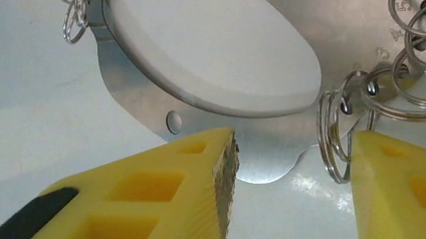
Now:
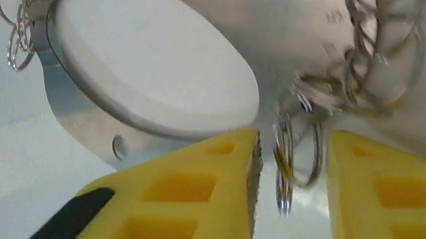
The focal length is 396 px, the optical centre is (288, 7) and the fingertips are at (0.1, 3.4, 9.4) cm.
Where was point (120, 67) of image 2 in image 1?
[175, 44]
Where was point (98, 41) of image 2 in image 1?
[155, 18]
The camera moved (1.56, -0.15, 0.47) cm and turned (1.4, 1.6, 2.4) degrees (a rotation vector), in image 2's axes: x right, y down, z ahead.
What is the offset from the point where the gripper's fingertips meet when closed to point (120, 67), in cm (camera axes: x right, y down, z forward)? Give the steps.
Match in image 1: (175, 44)
Lens distortion: small
Corrected for the turn = (175, 44) rotated by (-1.4, -1.6, -2.4) degrees = (164, 59)
Disparity in x = 164 − 120 = 44 px
Pixels from centre = 164 − 288 = -124 px
Depth = (focal length × move right − pixels from centre × move ahead) ÷ disparity = (396 × 1.56 − (-124) × 0.47) ÷ 44 = (617.76 − (-58.28)) ÷ 44 = 676.04 ÷ 44 = 15.4 cm
Right of the camera = (x − centre x) × depth ÷ focal length = (120 − 288) × 15.4 ÷ 396 = -6.5 cm
Down from the camera = (y − centre y) × depth ÷ focal length = (67 − 7) × 15.4 ÷ 396 = 2.3 cm
From the fingertips = (right, down, depth) − fingertips = (-6.5, 2.3, 15.4) − (0.1, 3.4, 9.4) = (-6.6, -1.1, 6.0) cm
Between the fingers? no
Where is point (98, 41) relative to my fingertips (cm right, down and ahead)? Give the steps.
Match in image 1: (155, 18)
Lens distortion: small
Corrected for the turn = (155, 18) rotated by (-1.4, -1.6, -2.4) degrees = (143, 34)
Disparity in x = 143 − 98 = 45 px
Pixels from centre = 143 − 288 = -145 px
Depth = (focal length × move right − pixels from centre × move ahead) ÷ disparity = (396 × 1.56 − (-145) × 0.47) ÷ 45 = (617.76 − (-68.15)) ÷ 45 = 685.91 ÷ 45 = 15.2 cm
Right of the camera = (x − centre x) × depth ÷ focal length = (98 − 288) × 15.2 ÷ 396 = -7.3 cm
Down from the camera = (y − centre y) × depth ÷ focal length = (41 − 7) × 15.2 ÷ 396 = 1.3 cm
From the fingertips = (right, down, depth) − fingertips = (-7.3, 1.3, 15.2) − (0.1, 3.4, 9.4) = (-7.4, -2.1, 5.8) cm
Between the fingers? no
